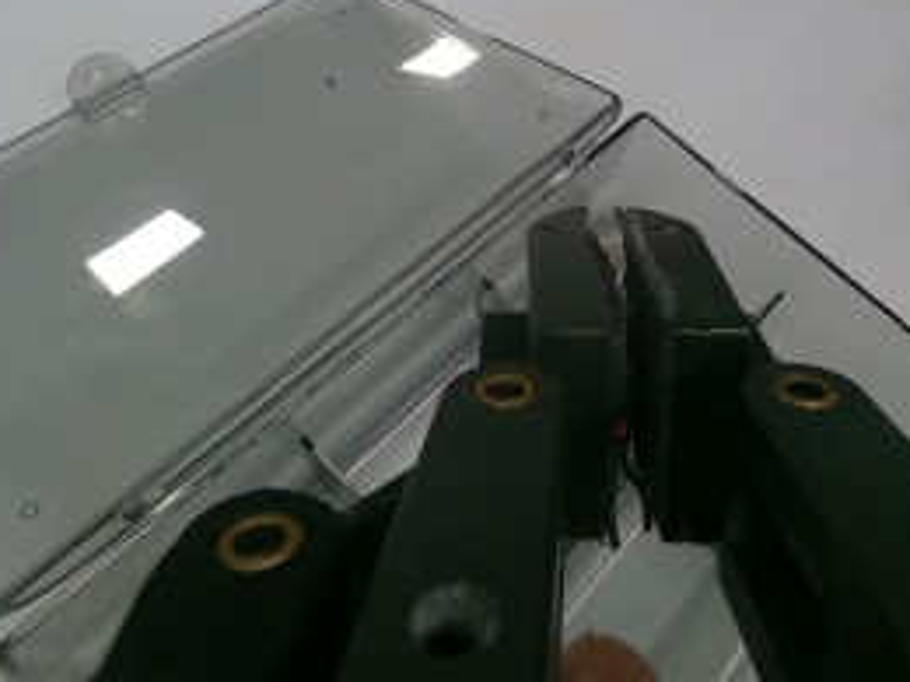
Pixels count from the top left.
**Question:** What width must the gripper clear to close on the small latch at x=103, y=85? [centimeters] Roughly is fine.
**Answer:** The small latch at x=103, y=85: about 2 cm.

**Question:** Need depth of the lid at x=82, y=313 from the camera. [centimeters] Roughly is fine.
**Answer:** Its depth is about 20 cm.

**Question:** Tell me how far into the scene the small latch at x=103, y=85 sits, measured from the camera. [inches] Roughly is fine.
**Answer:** Depth: 9 in.

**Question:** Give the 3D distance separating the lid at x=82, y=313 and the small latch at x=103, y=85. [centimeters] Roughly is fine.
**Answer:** approx 8 cm

